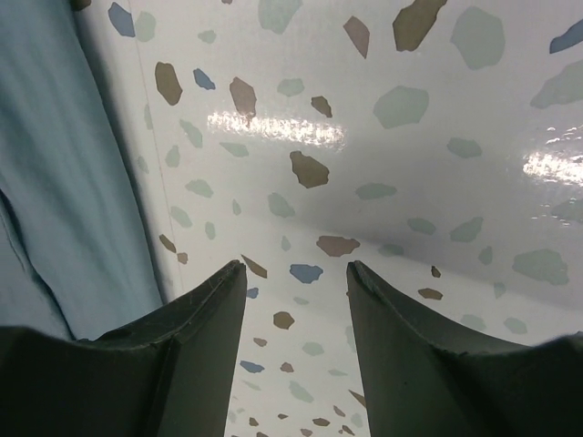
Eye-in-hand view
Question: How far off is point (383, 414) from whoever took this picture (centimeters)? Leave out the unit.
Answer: 8.9

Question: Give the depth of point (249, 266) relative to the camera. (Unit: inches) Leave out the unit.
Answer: 7.9

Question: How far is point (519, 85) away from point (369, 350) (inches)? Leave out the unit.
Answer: 3.7

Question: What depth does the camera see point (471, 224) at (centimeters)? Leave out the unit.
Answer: 13.9

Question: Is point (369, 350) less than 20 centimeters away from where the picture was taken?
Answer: yes

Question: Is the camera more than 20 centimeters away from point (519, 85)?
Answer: no

